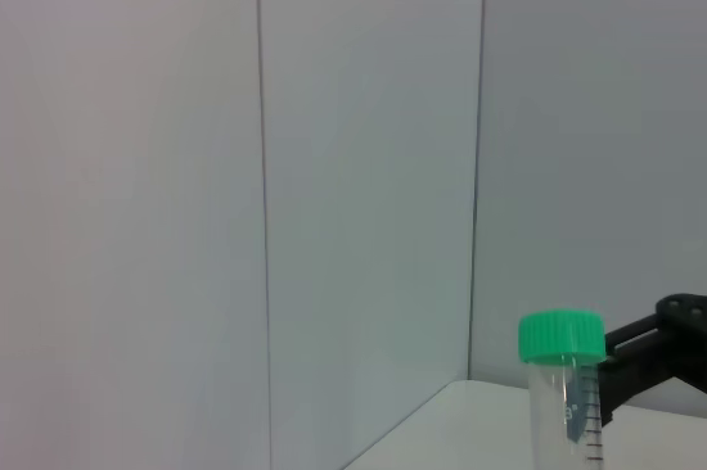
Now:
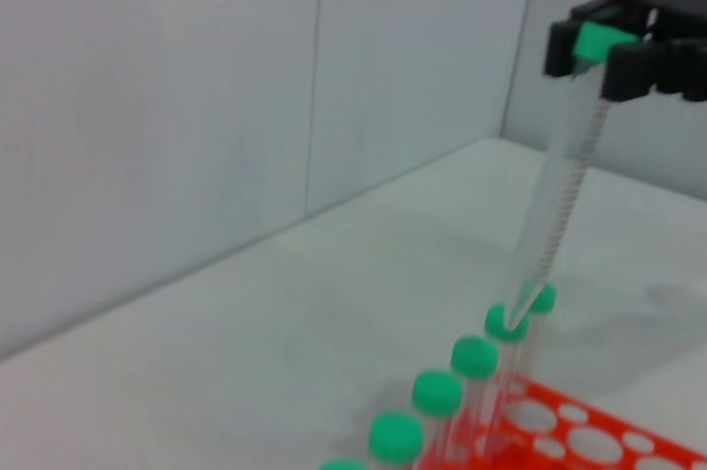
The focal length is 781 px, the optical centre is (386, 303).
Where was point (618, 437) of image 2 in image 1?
out of view
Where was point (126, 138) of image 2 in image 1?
out of view
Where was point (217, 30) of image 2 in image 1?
[142, 324]
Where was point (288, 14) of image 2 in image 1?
[228, 292]
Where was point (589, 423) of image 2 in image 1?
out of view
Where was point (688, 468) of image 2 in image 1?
out of view
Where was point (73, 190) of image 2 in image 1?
out of view
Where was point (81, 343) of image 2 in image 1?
out of view
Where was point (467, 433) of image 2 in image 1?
out of view
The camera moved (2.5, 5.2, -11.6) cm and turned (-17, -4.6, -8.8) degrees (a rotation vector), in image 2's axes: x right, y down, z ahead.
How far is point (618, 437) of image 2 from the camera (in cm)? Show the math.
In image 1: out of view, so can't triangulate
Estimated depth ≈ 41.1 cm
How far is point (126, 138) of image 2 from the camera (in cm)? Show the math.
In image 1: out of view, so can't triangulate
Estimated depth ≈ 49.1 cm
